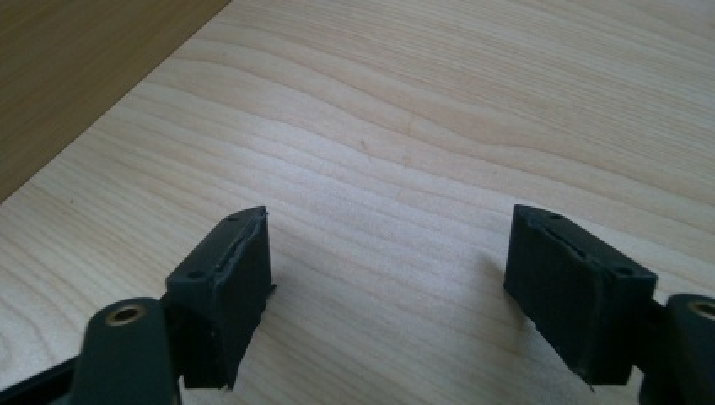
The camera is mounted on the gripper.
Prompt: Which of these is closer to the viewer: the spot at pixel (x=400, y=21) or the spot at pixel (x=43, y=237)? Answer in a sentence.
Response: The nearer one is the spot at pixel (x=43, y=237).

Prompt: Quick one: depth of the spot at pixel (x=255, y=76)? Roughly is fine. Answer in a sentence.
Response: That's 6 in.

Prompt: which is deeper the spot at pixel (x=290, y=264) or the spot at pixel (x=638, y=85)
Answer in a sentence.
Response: I think the spot at pixel (x=638, y=85).

